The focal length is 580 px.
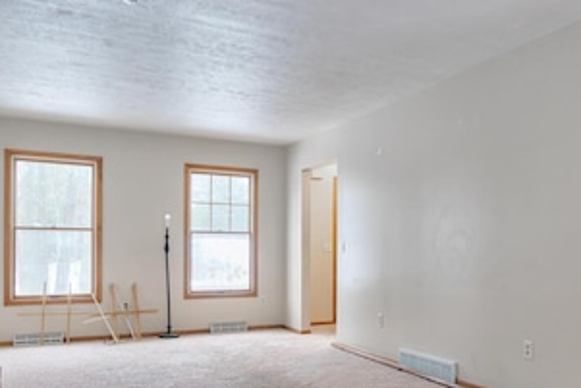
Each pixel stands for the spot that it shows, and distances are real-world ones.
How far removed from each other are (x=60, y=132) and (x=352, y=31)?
4461mm

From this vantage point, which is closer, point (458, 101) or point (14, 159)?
point (458, 101)

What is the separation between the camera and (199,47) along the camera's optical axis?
444cm

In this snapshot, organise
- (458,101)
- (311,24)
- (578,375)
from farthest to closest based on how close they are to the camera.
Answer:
(458,101) → (311,24) → (578,375)

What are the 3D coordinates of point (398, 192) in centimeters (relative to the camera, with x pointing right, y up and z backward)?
(104, 1, -545)

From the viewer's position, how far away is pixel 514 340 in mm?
3813

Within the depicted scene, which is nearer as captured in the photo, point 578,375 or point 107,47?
point 578,375

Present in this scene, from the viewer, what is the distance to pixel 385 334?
18.2ft

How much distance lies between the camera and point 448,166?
15.5 ft

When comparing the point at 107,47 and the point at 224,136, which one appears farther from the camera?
the point at 224,136

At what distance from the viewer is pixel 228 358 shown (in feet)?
18.9

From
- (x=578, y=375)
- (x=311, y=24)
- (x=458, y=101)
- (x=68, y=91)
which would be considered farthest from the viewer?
(x=68, y=91)

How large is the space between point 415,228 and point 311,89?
5.11 feet

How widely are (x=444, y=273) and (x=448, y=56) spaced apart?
1.71m

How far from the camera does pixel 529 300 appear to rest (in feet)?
12.2

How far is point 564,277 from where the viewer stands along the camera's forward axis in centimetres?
344

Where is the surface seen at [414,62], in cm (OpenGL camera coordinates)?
(97, 100, -454)

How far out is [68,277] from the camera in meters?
7.19

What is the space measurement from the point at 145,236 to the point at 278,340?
212 centimetres

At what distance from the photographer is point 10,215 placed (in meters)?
7.01

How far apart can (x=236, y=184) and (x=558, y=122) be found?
201 inches

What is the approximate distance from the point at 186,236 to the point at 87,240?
1.13m

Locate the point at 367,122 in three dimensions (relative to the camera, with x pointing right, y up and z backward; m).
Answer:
(0.83, 0.72, -6.12)
